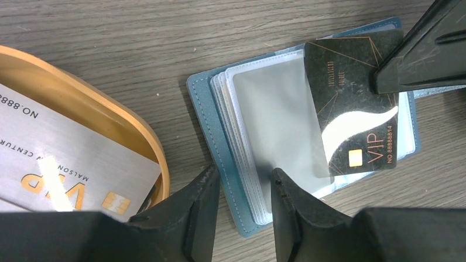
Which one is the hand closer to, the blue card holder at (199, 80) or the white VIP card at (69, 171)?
blue card holder
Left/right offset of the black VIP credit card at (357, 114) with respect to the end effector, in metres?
right 0.070
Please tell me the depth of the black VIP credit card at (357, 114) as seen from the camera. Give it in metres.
0.155
